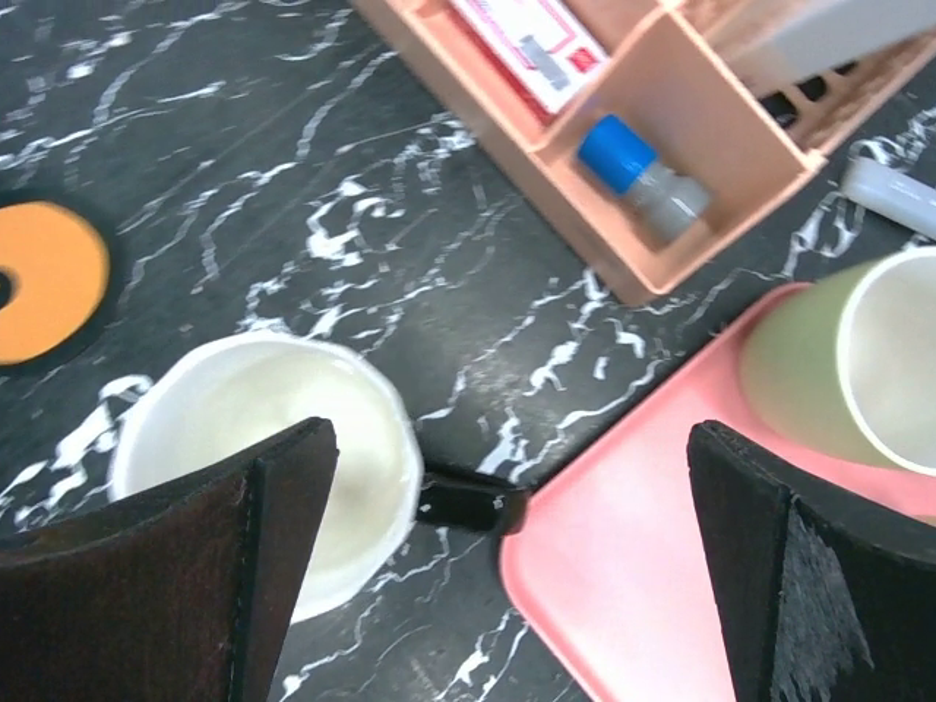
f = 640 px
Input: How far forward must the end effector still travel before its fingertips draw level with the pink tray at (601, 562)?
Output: Around 3.6 centimetres.
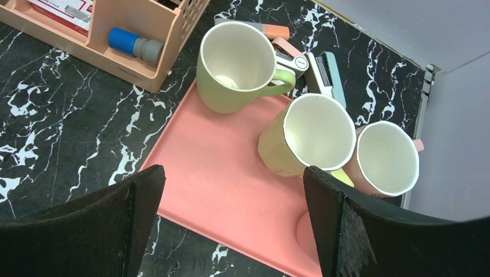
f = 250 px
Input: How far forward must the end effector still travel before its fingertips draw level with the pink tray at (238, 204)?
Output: Around 6.3 centimetres.
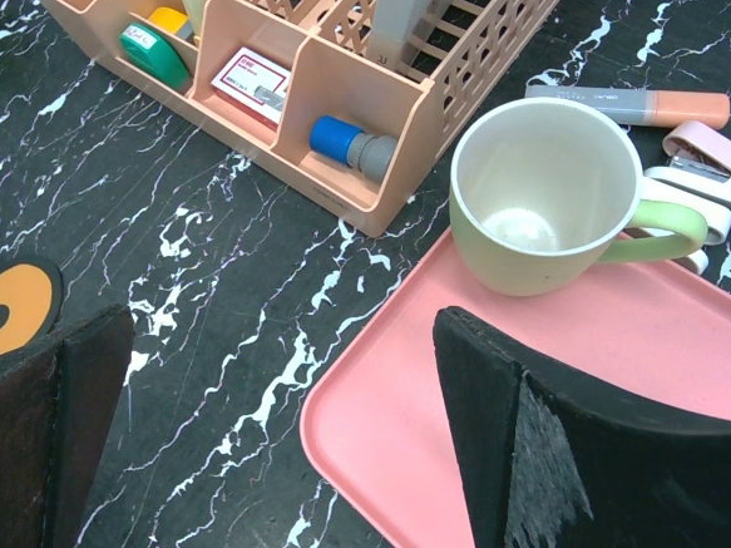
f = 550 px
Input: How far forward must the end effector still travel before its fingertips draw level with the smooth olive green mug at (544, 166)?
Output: Around 14.1 centimetres.
